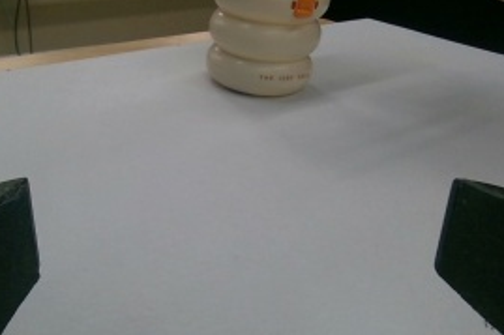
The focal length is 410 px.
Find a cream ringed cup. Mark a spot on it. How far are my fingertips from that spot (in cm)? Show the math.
Where the fingertips would meet: at (229, 193), depth ≈ 11.2 cm
Cream ringed cup: at (265, 30), depth ≈ 34.4 cm
Ahead = object depth - fingertip depth = 34.4 - 11.2 = 23.2 cm
Right of the fingertips ≈ 5.1 cm
Down from the fingertips ≈ -13.4 cm
Distance = √(ahead² + right² + down²) = √(23.2² + 5.1² + (-13.4)²) = 27.3 cm
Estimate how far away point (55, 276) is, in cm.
19.0
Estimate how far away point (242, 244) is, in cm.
21.6
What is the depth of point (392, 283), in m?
0.200
